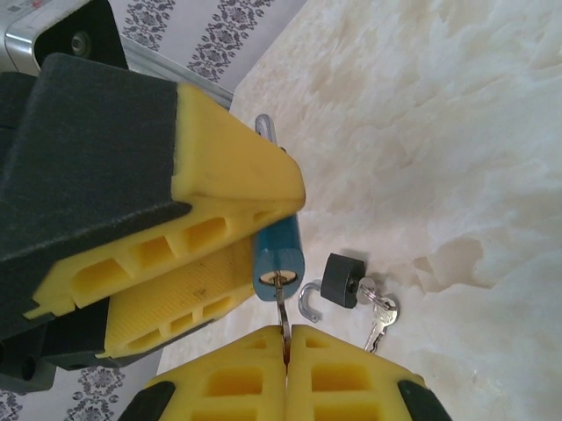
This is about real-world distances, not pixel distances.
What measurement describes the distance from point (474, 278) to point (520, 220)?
0.108ft

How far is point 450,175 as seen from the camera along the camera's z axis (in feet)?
0.634

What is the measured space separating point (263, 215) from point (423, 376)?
137mm

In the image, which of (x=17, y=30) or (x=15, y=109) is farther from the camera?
(x=17, y=30)

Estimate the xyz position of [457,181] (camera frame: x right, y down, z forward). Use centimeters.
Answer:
(9.6, -1.8, 18.8)

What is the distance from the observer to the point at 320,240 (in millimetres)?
281

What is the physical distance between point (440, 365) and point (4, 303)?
170 millimetres

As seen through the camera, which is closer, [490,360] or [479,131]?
[490,360]

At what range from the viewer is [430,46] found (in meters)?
0.243

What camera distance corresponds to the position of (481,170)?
0.581 ft

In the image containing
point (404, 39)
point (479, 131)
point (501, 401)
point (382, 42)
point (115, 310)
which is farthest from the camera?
point (382, 42)

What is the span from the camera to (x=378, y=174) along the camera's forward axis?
0.812ft

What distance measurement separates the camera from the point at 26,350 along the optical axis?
93 mm

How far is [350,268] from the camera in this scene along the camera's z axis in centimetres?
22.0

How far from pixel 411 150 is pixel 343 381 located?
0.187 m

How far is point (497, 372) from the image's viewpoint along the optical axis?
0.141m

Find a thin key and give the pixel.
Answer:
(282, 307)

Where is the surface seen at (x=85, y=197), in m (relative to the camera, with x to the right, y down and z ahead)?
(-0.035, -0.003, 0.061)
